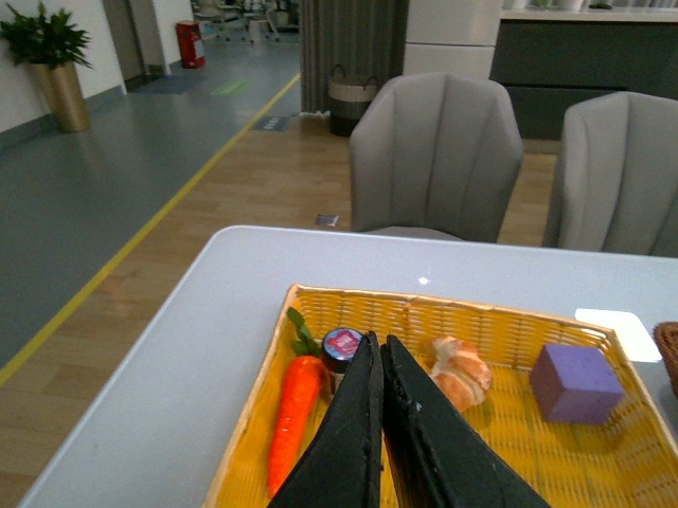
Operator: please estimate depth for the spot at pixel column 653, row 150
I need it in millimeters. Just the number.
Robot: 921
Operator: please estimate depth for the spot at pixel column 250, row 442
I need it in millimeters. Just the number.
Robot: 372
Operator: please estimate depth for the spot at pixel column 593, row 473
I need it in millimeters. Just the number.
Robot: 396
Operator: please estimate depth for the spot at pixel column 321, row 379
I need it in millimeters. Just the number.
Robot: 444
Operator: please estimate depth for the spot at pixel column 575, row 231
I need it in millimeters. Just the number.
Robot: 947
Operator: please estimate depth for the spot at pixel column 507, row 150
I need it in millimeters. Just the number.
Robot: 963
